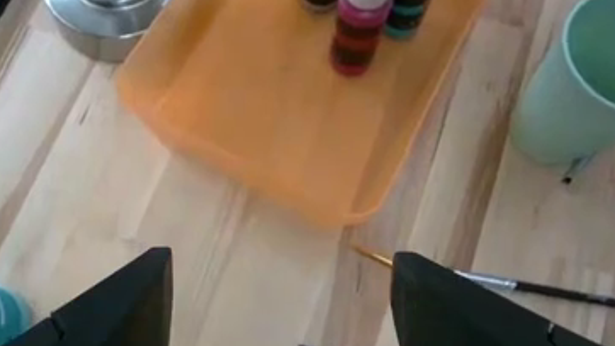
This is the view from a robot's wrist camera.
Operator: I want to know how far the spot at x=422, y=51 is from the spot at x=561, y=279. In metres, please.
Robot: They're about 0.190 m apart.
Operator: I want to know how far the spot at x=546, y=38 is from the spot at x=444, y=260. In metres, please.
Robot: They're about 0.196 m apart.
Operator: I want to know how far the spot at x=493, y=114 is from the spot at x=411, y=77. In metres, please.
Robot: They're about 0.065 m apart.
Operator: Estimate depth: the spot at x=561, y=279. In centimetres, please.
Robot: I'd estimate 38.6 cm.
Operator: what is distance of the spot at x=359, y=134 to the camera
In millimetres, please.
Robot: 413 mm from the camera.
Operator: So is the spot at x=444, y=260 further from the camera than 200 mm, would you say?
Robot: yes
